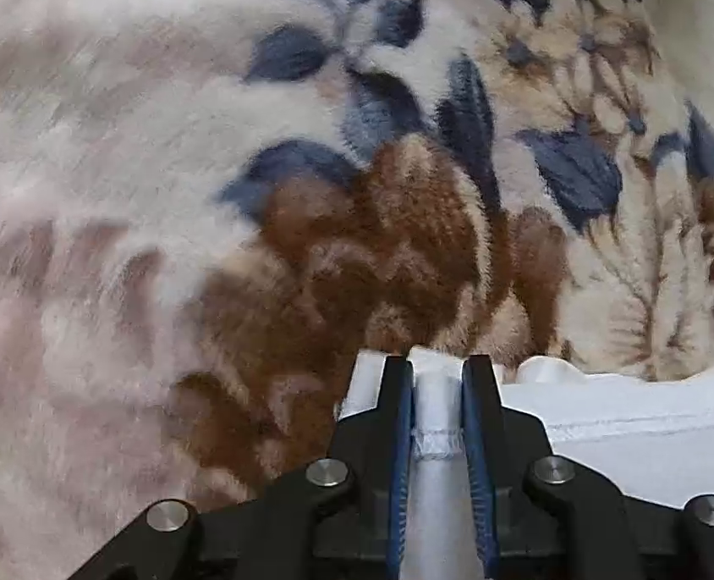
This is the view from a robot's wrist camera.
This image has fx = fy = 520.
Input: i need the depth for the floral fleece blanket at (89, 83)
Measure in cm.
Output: 11.0 cm
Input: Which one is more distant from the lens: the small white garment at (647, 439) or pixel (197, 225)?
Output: The small white garment at (647, 439)
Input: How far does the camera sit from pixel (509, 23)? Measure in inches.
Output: 6.3 in
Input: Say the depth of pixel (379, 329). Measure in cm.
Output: 13.5 cm
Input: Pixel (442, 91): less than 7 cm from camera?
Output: Nope
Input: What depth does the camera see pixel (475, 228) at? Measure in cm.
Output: 14.9 cm
